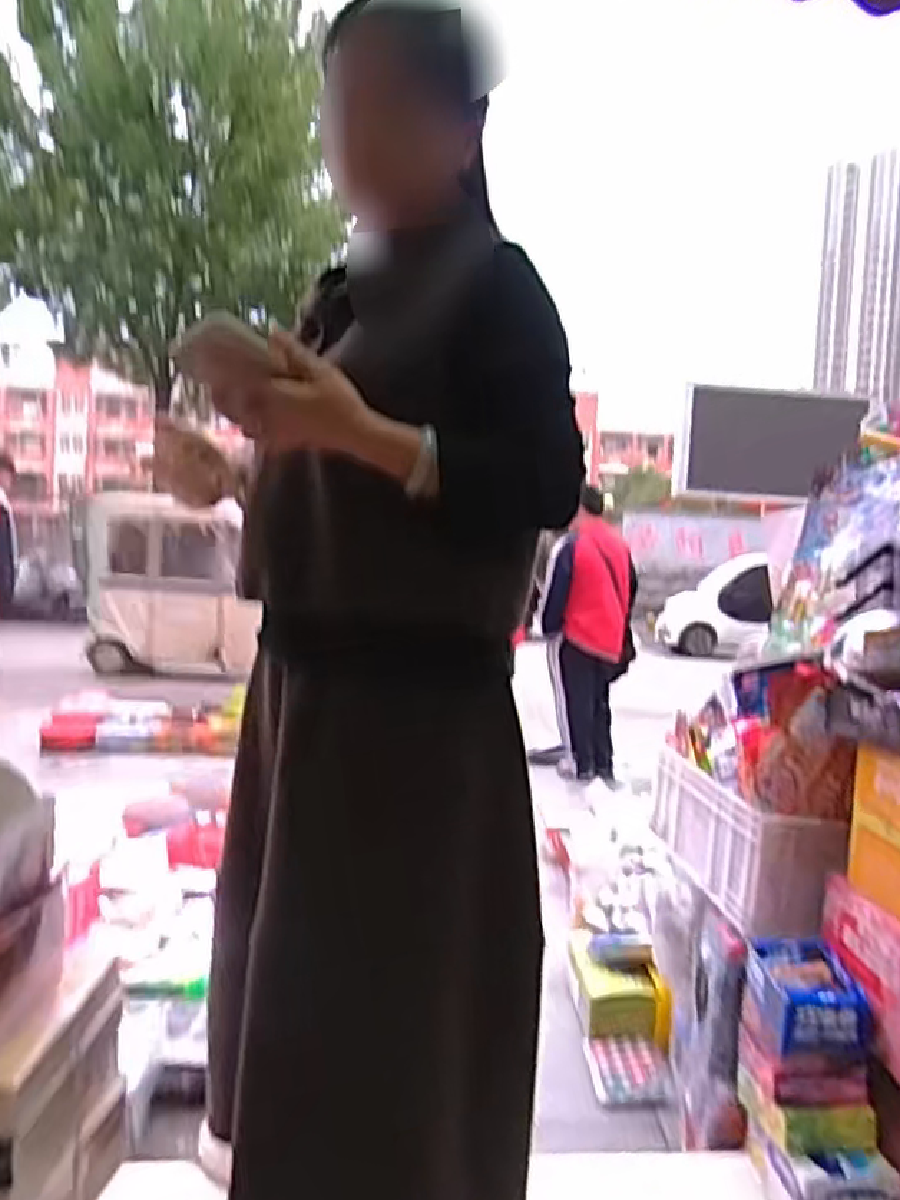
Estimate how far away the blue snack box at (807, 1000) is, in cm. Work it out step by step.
Edges: (742, 1008), (870, 1008)
Real size ~ 17.7 cm
Size in pixels = 870 - 742 = 128 px
Focal length ~ 910 px
Depth = focal length * real size / size in pixels = 910 * 17.7 / 128 = 125.8 cm
